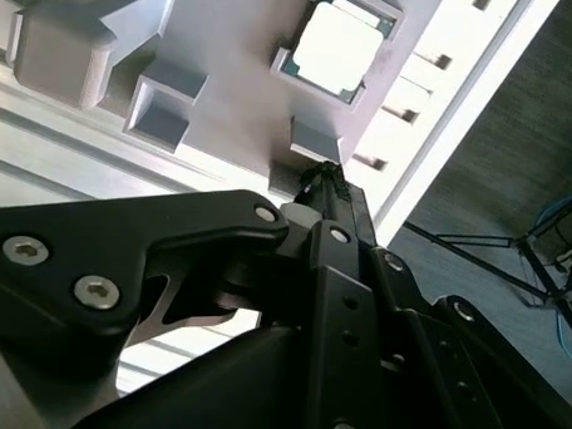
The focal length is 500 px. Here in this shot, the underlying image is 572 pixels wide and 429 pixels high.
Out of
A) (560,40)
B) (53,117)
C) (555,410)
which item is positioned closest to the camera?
(555,410)

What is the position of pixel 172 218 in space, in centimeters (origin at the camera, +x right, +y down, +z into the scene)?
(-2.3, 0.1, 10.0)

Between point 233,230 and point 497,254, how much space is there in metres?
1.37

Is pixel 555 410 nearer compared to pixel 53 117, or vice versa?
pixel 555 410

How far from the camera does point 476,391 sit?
85 mm

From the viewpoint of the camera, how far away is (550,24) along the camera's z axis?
1.07 m

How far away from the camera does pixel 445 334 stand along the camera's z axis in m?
0.10

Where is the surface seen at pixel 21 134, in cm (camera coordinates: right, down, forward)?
(-18.2, -5.5, 34.7)

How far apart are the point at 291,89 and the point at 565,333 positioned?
62.24 inches

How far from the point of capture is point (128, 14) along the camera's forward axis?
8.70 inches

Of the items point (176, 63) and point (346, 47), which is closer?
point (346, 47)

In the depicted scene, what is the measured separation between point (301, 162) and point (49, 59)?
0.641 feet

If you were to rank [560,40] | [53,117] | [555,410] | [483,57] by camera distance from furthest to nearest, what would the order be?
[560,40] → [53,117] → [483,57] → [555,410]

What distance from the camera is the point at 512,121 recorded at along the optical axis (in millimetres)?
1195

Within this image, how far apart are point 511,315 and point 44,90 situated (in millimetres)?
1591

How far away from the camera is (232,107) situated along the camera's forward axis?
32.7 cm

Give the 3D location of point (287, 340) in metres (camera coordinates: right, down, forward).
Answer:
(0.000, 0.023, 0.088)

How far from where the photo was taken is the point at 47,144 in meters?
0.35

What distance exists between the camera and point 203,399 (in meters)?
0.07

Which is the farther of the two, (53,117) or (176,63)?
(53,117)

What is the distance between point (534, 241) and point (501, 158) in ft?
0.84

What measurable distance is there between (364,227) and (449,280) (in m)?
1.40

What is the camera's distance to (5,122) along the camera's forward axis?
34.3 centimetres
